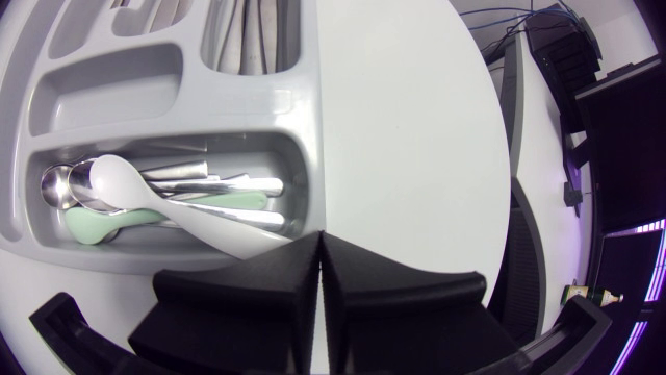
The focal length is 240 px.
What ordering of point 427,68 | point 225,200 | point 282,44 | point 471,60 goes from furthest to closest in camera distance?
point 471,60, point 427,68, point 282,44, point 225,200

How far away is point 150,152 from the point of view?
0.106 meters

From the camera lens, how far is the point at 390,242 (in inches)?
6.58

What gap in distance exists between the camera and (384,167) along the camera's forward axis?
0.173 meters

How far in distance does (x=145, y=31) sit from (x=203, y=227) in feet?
0.516

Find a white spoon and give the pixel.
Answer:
[114,179]

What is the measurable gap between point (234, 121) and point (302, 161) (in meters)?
0.038

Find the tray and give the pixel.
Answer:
(114,94)

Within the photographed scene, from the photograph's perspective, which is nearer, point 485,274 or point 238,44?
point 238,44

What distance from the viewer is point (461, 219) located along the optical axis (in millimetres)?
198

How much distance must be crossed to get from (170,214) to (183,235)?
23 millimetres

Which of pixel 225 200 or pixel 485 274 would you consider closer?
pixel 225 200

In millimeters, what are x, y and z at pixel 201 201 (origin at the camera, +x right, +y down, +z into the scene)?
(-68, 14, 119)

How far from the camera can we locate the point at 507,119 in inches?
14.46

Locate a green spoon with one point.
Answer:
[104,221]

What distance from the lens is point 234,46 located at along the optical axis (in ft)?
0.455

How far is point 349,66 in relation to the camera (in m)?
0.174

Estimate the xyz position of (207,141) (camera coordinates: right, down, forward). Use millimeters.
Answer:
(-58, -17, 108)

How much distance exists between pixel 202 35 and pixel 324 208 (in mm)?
110

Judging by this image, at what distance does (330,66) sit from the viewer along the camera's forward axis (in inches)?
6.65
